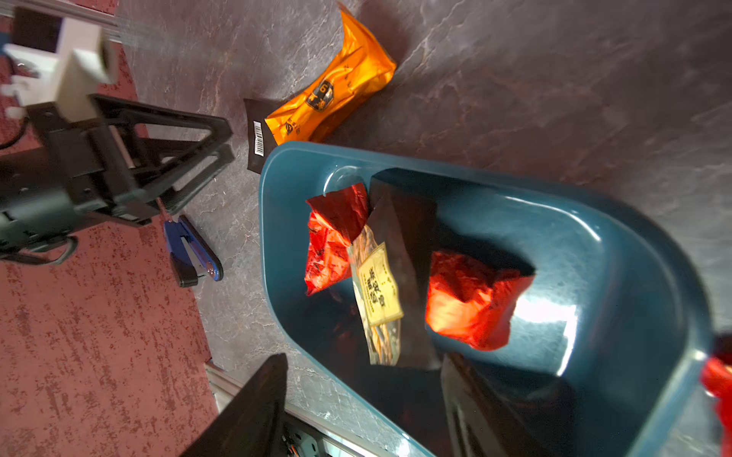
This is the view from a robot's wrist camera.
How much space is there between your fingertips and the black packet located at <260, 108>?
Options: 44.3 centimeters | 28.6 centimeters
28.6 centimeters
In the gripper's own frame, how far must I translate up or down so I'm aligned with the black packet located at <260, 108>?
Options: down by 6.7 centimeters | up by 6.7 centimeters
up by 6.7 centimeters
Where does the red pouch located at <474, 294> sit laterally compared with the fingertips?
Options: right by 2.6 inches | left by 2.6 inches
right by 2.6 inches
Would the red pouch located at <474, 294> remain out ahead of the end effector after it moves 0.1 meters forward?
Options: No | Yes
No
